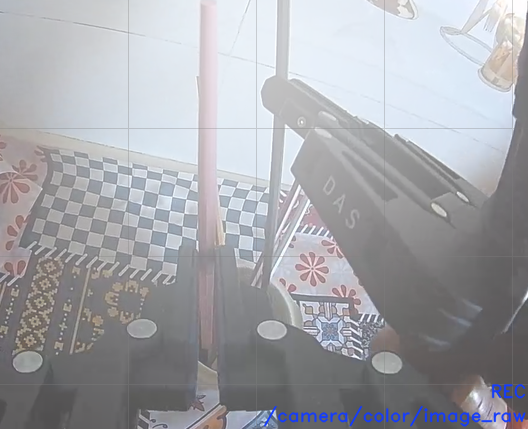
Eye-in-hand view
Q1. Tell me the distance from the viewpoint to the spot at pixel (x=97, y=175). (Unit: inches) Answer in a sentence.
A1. The spot at pixel (x=97, y=175) sits about 13.7in away.

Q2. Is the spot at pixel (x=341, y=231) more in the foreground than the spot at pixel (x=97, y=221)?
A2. yes

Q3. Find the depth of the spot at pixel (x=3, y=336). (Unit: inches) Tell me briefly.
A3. About 9.4in.

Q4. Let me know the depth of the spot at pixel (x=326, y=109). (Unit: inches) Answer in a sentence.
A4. It's 6.1in away.

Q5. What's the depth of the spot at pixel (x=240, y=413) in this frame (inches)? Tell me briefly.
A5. 11.2in or so.

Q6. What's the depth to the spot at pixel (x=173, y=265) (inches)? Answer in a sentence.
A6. I'd estimate 13.2in.

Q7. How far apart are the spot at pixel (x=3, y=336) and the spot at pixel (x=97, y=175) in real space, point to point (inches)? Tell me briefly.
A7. About 7.4in apart.

